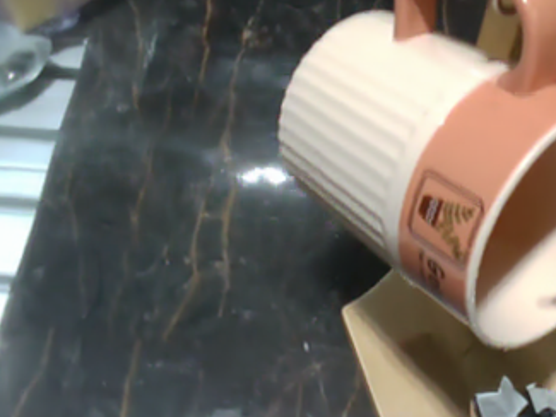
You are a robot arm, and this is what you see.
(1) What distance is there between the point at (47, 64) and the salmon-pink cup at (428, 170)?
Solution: About 30.7 centimeters
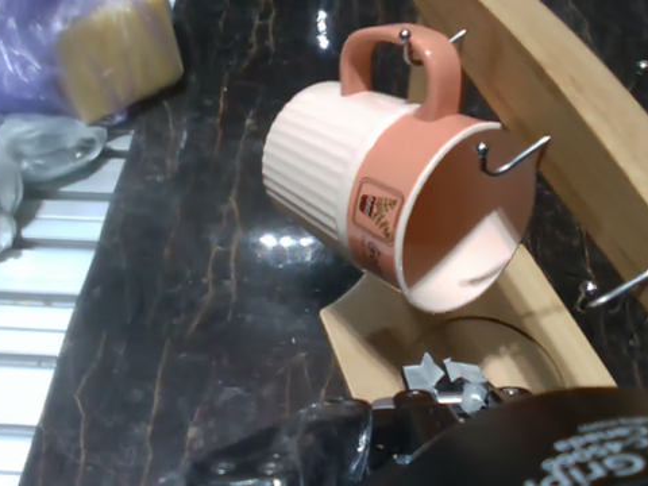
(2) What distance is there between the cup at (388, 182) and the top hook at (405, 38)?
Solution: About 5.5 centimeters
